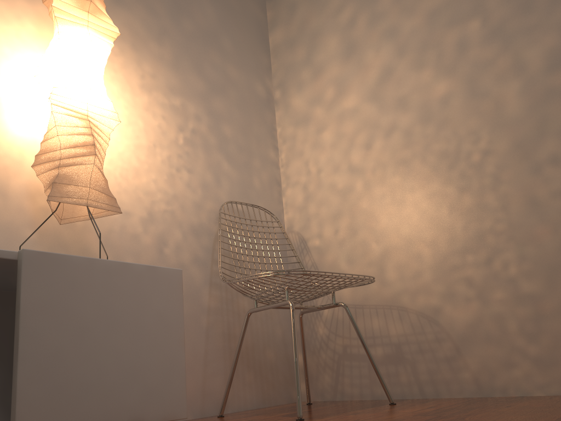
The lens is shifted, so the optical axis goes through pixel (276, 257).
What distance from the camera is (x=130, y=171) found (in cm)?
182

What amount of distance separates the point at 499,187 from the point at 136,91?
4.75 ft

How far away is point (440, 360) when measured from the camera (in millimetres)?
1870

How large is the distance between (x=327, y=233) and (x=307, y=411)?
87cm

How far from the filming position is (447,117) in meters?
1.97

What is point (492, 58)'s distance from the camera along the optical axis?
6.17 ft

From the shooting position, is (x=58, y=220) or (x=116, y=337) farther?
(x=58, y=220)

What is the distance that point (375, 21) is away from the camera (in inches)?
89.2

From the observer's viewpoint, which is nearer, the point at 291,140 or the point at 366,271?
the point at 366,271

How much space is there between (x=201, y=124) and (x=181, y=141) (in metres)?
0.17

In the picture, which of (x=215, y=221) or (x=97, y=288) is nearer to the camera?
(x=97, y=288)

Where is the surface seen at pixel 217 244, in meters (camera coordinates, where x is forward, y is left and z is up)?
(2.08, 0.26, 0.06)

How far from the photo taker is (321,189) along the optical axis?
2350 millimetres

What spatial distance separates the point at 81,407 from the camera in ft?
3.40

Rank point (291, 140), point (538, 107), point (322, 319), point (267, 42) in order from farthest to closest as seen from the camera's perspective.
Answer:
point (267, 42) → point (291, 140) → point (322, 319) → point (538, 107)

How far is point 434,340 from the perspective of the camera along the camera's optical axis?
190 cm

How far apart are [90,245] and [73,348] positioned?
0.65 m

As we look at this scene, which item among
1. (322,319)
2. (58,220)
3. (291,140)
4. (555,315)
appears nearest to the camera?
(58,220)

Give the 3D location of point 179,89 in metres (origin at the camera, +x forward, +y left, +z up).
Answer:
(2.10, 0.42, 0.73)

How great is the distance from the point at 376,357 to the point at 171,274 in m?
1.10

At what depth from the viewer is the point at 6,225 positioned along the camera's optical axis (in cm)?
144

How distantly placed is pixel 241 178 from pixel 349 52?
805 mm

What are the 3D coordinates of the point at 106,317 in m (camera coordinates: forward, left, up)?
(1.12, 0.40, -0.14)
